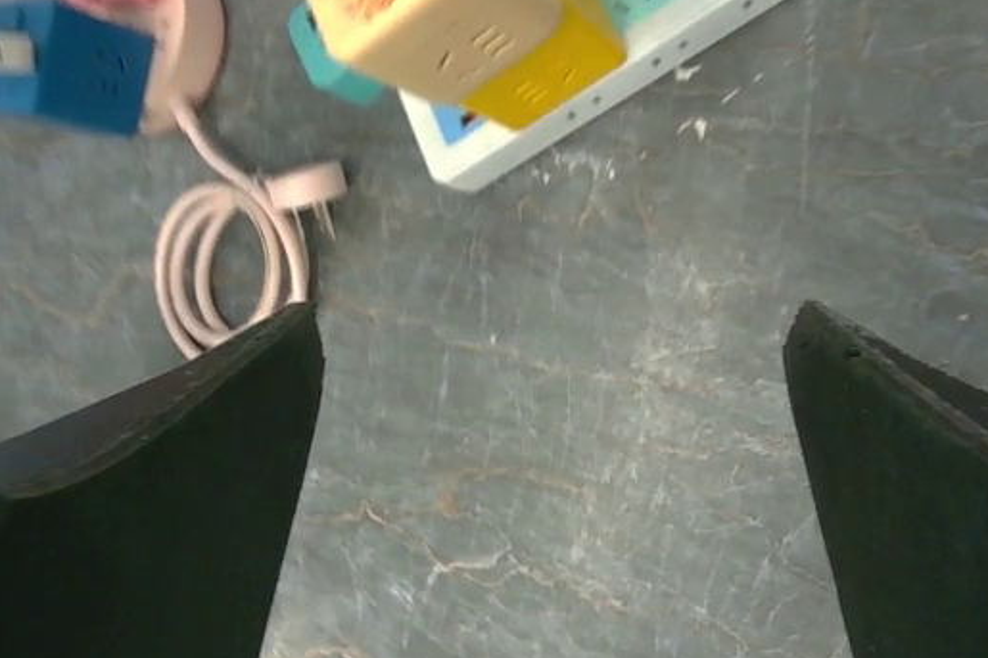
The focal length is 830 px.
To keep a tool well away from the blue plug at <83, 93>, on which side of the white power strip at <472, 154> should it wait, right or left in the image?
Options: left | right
right
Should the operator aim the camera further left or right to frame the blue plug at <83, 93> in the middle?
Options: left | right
left
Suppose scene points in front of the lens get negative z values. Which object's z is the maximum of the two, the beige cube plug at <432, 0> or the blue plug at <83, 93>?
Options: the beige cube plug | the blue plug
the beige cube plug
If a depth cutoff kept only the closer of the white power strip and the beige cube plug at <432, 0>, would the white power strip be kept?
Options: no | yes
no
